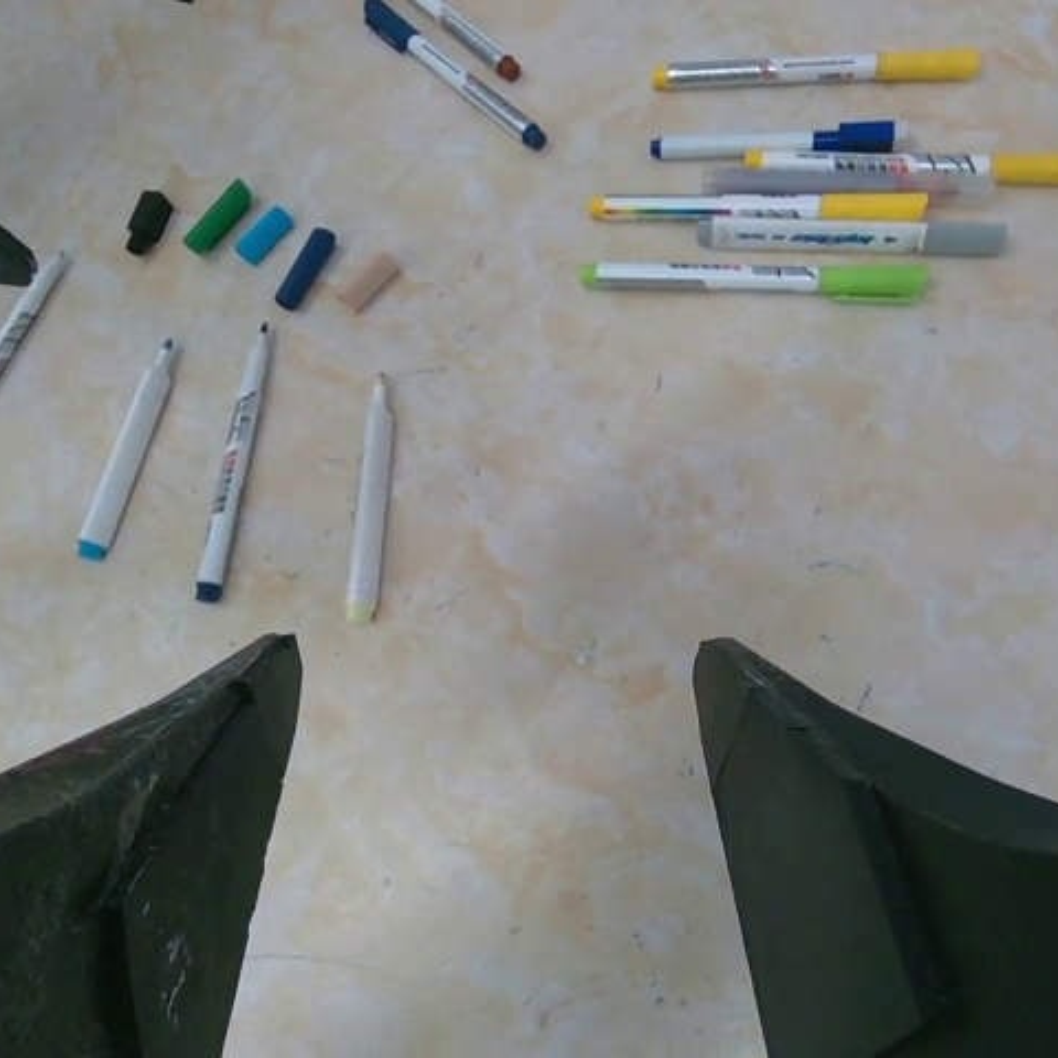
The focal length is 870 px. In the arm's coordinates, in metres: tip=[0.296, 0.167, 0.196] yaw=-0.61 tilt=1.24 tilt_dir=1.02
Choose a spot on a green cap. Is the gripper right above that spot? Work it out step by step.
Green cap: at (898, 285)
Spot straight below the gripper: (592, 764)
Error right in the image ≈ 0.131 m
Error up in the image ≈ 0.183 m
Image right, in the arm's axes = (cos(yaw), sin(yaw)) = (cos(-0.61), sin(-0.61)) = (0.820, -0.573)
Image up, in the arm's axes = (-sin(yaw), cos(yaw)) = (0.573, 0.820)
Move = error right * image right + error up * image up = 0.131 * (0.820, -0.573) + 0.183 * (0.573, 0.820) = (0.212, 0.075) m
Target = tip + move = (0.296, 0.167) + (0.212, 0.075) = (0.508, 0.242) m
Length of the move = sqrt(0.212^2 + 0.075^2) = 0.225 m
Lined up (within 0.02 m)? 0.225 >= 0.02, so no
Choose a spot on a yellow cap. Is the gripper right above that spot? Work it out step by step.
Yellow cap: at (955, 65)
Spot straight below the gripper: (592, 764)
Error right in the image ≈ 0.170 m
Error up in the image ≈ 0.292 m
Image right, in the arm's axes = (cos(yaw), sin(yaw)) = (cos(-0.61), sin(-0.61)) = (0.820, -0.573)
Image up, in the arm's axes = (-sin(yaw), cos(yaw)) = (0.573, 0.820)
Move = error right * image right + error up * image up = 0.170 * (0.820, -0.573) + 0.292 * (0.573, 0.820) = (0.307, 0.142) m
Target = tip + move = (0.296, 0.167) + (0.307, 0.142) = (0.603, 0.309) m
Length of the move = sqrt(0.307^2 + 0.142^2) = 0.338 m
Lined up (within 0.02 m)? 0.338 >= 0.02, so no
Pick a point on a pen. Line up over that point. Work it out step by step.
Pen: at (117, 479)
Spot straight below the gripper: (592, 764)
Error right in the image ≈ -0.211 m
Error up in the image ≈ 0.128 m
Image right, in the arm's axes = (cos(yaw), sin(yaw)) = (cos(-0.61), sin(-0.61)) = (0.820, -0.573)
Image up, in the arm's axes = (-sin(yaw), cos(yaw)) = (0.573, 0.820)
Move = error right * image right + error up * image up = -0.211 * (0.820, -0.573) + 0.128 * (0.573, 0.820) = (-0.100, 0.226) m
Target = tip + move = (0.296, 0.167) + (-0.100, 0.226) = (0.196, 0.393) m
Length of the move = sqrt((-0.100)^2 + 0.226^2) = 0.247 m
Lined up before the move (within 0.02 m)? 0.247 >= 0.02, so no
